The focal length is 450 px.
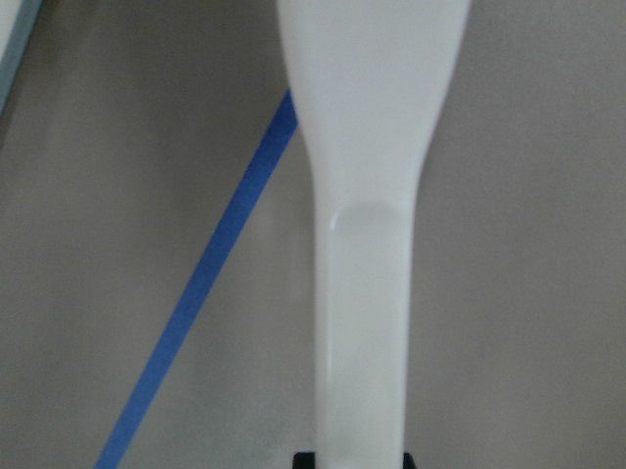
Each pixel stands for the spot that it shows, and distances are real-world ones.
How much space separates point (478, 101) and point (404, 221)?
0.309ft

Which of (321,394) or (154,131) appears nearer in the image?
(321,394)

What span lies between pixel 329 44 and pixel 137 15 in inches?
3.80

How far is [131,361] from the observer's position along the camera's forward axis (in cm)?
20.2

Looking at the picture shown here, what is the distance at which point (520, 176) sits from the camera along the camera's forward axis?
19.0 centimetres

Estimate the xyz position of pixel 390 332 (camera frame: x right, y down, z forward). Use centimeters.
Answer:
(1.8, 2.4, 10.7)

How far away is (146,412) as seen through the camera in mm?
209

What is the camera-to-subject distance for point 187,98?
0.575ft

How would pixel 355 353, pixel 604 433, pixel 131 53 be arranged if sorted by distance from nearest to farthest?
pixel 355 353
pixel 131 53
pixel 604 433

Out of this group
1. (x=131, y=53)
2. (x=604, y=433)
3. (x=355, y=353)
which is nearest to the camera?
(x=355, y=353)

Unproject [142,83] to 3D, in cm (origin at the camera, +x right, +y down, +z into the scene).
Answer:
(-6.6, -5.7, 17.3)

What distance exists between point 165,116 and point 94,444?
0.156 m

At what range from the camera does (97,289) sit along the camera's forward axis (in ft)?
0.634

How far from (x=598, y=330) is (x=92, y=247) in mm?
229

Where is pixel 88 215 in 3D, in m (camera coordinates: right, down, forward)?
(-0.092, -0.007, 0.185)

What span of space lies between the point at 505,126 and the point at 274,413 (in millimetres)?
163

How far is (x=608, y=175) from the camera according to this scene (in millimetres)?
191

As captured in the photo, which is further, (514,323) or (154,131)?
(514,323)

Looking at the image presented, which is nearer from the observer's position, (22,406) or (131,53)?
(131,53)

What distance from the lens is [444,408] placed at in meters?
0.217

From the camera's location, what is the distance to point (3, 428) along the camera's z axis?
0.208 metres

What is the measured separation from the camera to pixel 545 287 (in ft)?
0.667

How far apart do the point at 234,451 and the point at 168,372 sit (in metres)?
0.052
